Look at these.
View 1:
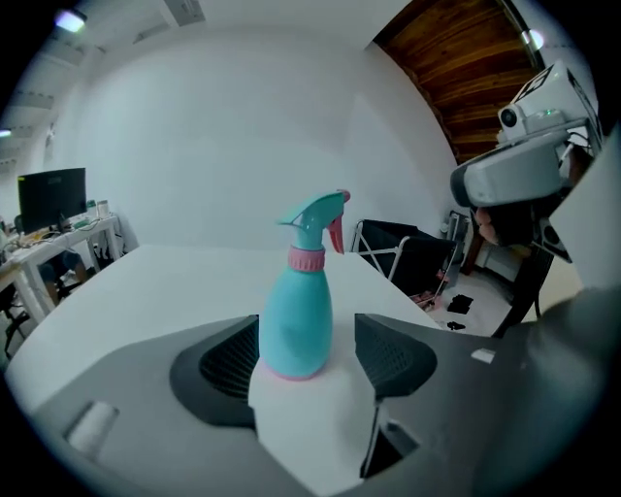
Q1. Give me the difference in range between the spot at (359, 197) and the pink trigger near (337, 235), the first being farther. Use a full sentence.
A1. Relative to the camera, the spot at (359, 197) is deeper than the pink trigger near (337, 235) by 104.4 centimeters.

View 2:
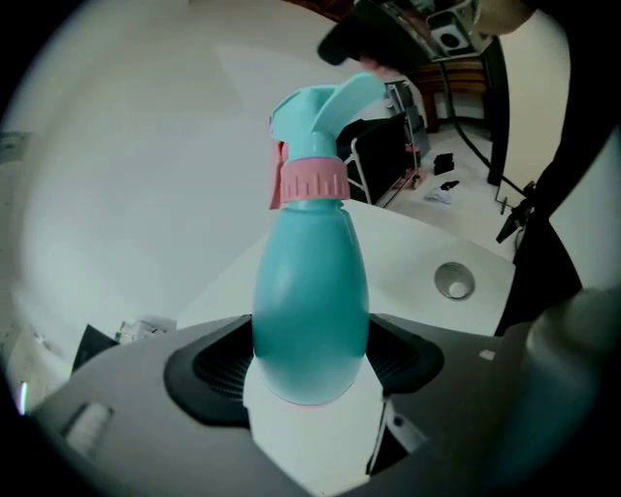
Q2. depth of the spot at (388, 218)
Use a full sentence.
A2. The spot at (388, 218) has a depth from the camera of 30.9 centimeters.

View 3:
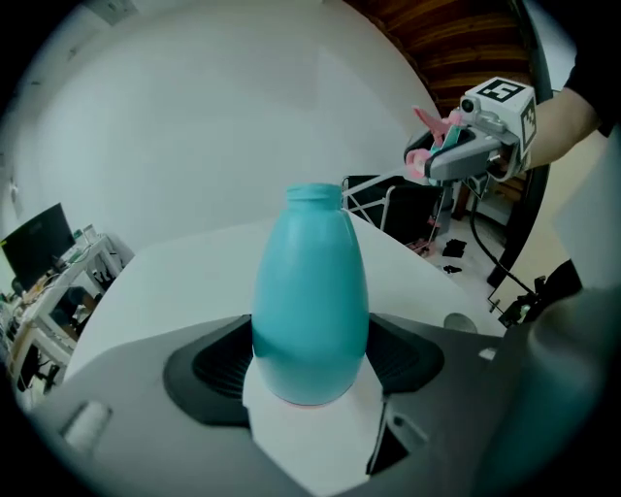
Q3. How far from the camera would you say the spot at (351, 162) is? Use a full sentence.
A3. The spot at (351, 162) appears at a camera distance of 116.3 centimeters.

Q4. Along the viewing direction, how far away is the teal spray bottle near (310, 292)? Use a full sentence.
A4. From the viewpoint of this photo, the teal spray bottle near (310, 292) is 5.7 centimeters away.

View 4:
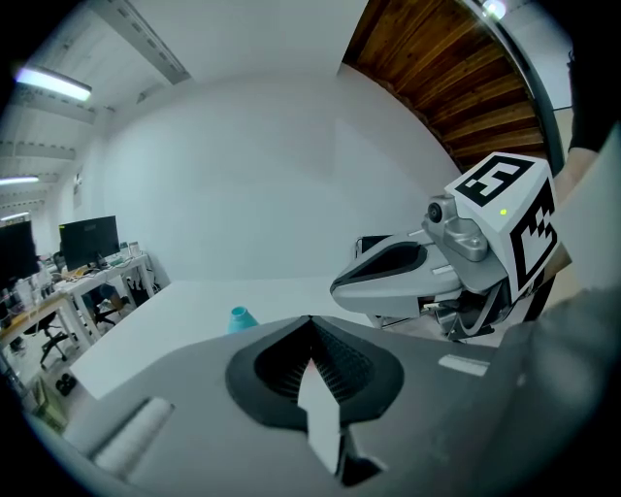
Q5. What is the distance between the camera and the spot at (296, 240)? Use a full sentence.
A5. The distance from the camera to the spot at (296, 240) is 129.5 centimeters.

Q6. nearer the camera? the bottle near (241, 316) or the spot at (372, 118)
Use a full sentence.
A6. Of the bottle near (241, 316) and the spot at (372, 118), the one in front from the camera's view is the bottle near (241, 316).

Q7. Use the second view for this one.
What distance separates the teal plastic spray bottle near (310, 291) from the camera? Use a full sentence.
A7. The photo places the teal plastic spray bottle near (310, 291) at a depth of 5.5 centimeters.

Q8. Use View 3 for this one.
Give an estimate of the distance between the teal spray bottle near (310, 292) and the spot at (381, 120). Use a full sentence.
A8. Taking depth into account, the teal spray bottle near (310, 292) and the spot at (381, 120) are 167.7 centimeters apart.

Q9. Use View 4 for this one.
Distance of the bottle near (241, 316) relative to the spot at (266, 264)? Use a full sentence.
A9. The segment joining the spot at (266, 264) and the bottle near (241, 316) has a length of 116.1 centimeters.

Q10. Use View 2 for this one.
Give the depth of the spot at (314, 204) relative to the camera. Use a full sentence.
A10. As far as I can tell, the spot at (314, 204) is 5.7 centimeters from the camera.

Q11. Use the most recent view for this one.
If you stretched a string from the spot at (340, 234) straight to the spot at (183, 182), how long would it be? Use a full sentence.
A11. Measured in 3D, the distance from the spot at (340, 234) to the spot at (183, 182) is 157.4 centimeters.

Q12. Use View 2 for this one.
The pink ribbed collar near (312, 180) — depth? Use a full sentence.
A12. Measured from the camera, the pink ribbed collar near (312, 180) is 5.6 centimeters away.

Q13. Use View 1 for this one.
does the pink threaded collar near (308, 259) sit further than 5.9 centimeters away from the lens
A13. Yes

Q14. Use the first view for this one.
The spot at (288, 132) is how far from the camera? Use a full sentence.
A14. From the lens, the spot at (288, 132) is about 89.9 centimeters away.

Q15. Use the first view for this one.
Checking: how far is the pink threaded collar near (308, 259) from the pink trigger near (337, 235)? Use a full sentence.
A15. The estimated distance from the pink trigger near (337, 235) to the pink threaded collar near (308, 259) is 5.1 centimeters.

